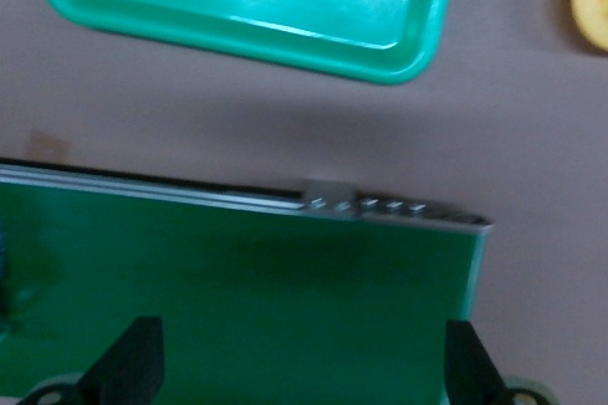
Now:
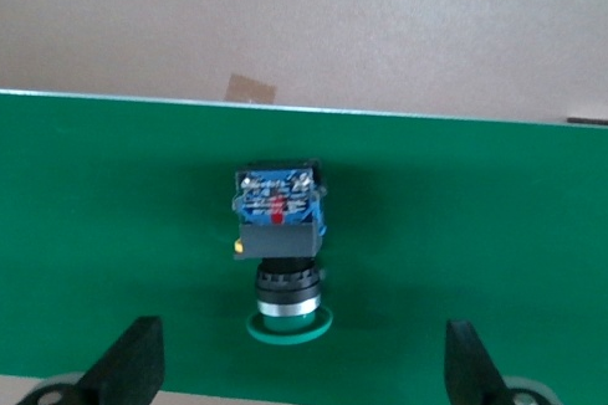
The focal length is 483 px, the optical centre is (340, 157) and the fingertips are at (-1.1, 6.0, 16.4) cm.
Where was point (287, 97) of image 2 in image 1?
[78, 149]
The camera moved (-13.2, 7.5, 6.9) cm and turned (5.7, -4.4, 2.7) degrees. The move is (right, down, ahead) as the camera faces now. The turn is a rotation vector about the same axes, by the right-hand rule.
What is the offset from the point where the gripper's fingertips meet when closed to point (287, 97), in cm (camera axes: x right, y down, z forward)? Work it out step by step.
Same point in image 1: (78, 149)
Lens distortion: small
Without the rotation = (78, 149) rotated by (-5.7, 4.4, -2.7) degrees = (124, 208)
Shift in x = 124 - 287 = -163 px
Pixels from centre = 124 - 340 = -216 px
Depth = (focal length × move right - pixels from centre × move ahead) / shift = (483 × (-13.2) - (-216) × 6.9) / (-163) = (-6375.6 - (-1490.4)) / (-163) = -4885.2 / (-163) = 30.0 cm
Right of the camera = (x - centre x) × depth / focal length = (287 - 340) × 30.0 / 483 = -3.3 cm
Down from the camera = (y - centre y) × depth / focal length = (97 - 157) × 30.0 / 483 = -3.7 cm
Offset = (right, down, depth) - fingertips = (-3.3, -3.7, 30.0) - (-1.1, 6.0, 16.4) = (-2.2, -9.7, 13.6) cm
Would closing now pinch that exact spot? no
